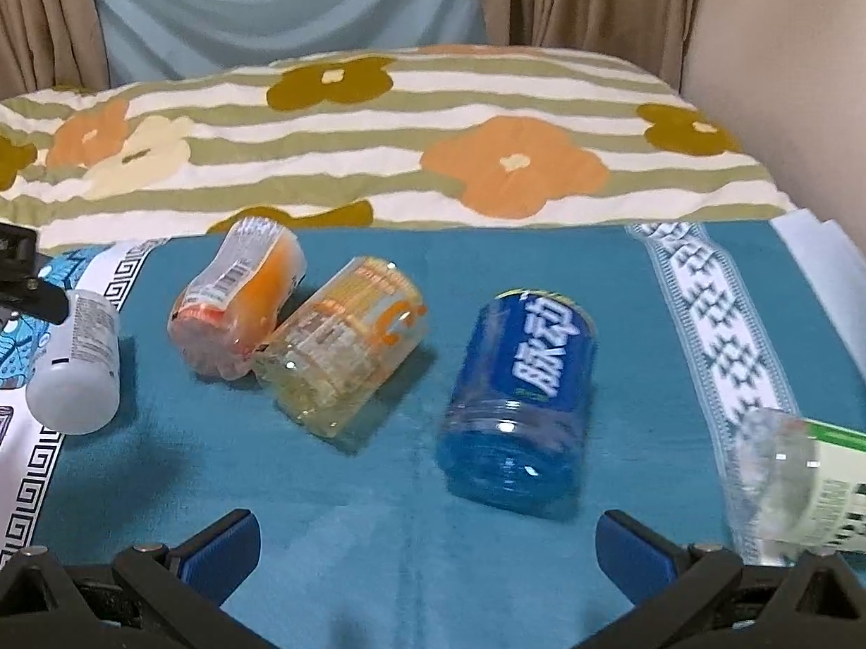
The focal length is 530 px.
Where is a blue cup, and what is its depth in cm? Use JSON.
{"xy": [519, 407], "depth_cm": 20.8}
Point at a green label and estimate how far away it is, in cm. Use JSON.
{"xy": [833, 493], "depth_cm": 17.9}
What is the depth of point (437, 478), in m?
0.258
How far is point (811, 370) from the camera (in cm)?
28.5
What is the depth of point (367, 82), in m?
0.906
